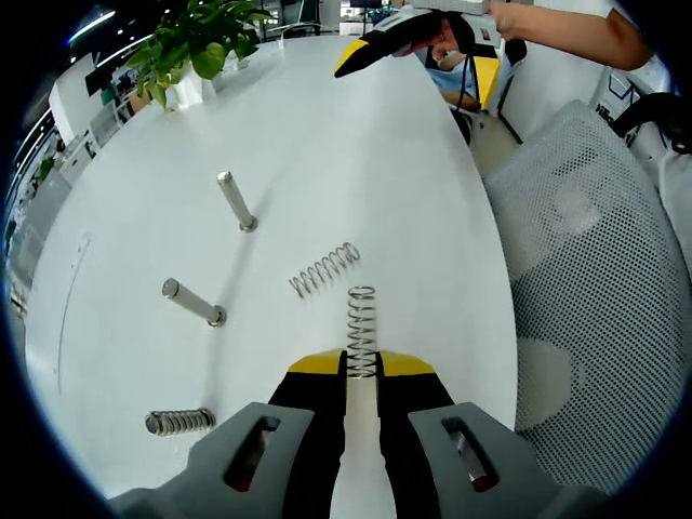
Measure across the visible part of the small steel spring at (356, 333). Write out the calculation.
Real size ≈ 1.8 cm
Edges: (347, 333), (375, 333)
Size in pixels = 375 - 347 = 28 px
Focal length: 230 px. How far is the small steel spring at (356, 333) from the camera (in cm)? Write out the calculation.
Distance from the camera = focal length · real size / size in pixels = 230 · 1.8 / 28 = 14.8 cm
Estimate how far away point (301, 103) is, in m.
0.311
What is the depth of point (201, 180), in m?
0.214
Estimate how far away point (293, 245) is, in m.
0.174
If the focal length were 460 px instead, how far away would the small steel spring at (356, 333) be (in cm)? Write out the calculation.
Distance from the camera = focal length · real size / size in pixels = 460 · 1.8 / 28 = 29.6 cm
